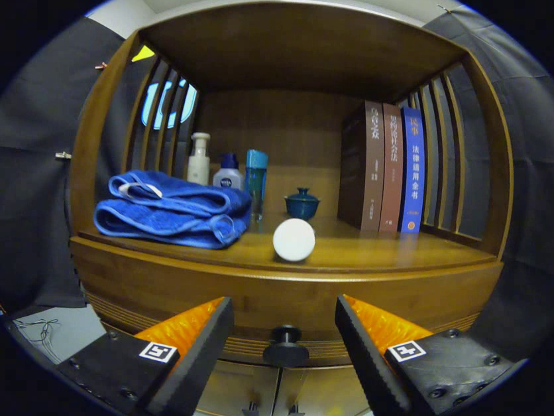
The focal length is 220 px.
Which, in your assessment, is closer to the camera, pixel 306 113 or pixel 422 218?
pixel 422 218

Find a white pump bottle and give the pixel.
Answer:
(199, 158)

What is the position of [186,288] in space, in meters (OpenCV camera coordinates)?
(-0.080, 0.079, 0.166)

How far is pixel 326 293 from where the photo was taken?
161 mm

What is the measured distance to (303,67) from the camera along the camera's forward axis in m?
0.362

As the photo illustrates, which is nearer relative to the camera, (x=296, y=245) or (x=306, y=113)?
(x=296, y=245)

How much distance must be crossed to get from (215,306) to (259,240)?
137 mm

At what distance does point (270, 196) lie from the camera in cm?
52.8

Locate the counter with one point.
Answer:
(374, 251)

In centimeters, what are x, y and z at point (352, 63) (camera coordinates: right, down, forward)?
(14.5, -33.0, 31.6)

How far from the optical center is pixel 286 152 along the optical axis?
20.26 inches

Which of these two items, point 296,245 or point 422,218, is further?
point 422,218

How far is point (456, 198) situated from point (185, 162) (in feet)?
1.857

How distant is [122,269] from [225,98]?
1.728 ft

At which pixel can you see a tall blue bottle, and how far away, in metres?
[256,175], 0.384 metres

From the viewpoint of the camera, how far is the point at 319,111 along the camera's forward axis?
499mm

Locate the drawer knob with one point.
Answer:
(285, 346)

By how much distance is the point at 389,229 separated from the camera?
35.7 centimetres

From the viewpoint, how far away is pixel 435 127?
33.2 cm

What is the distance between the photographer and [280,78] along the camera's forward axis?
42.6 centimetres

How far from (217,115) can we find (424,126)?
1.625ft
